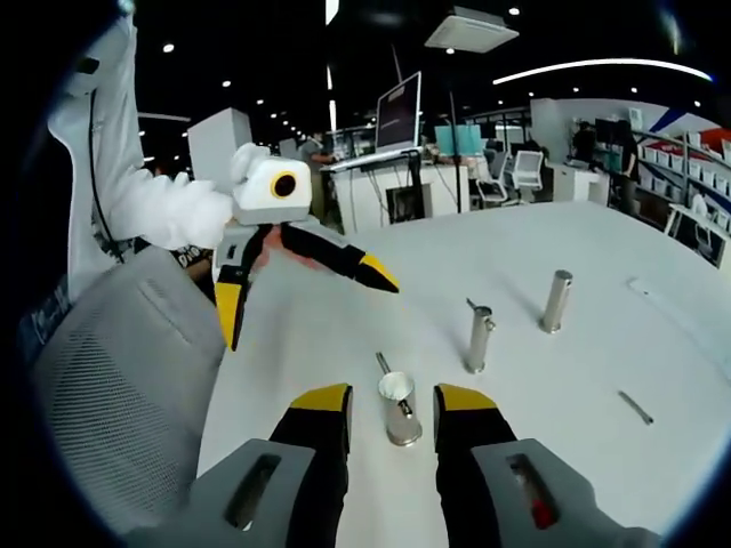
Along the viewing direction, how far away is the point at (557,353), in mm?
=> 178 mm
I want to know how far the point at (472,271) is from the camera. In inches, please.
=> 13.1 in
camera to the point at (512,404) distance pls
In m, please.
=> 0.149 m
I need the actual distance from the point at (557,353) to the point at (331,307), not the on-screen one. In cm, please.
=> 26.5 cm
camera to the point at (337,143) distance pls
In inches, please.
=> 174.6 in
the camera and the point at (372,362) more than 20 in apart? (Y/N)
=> N
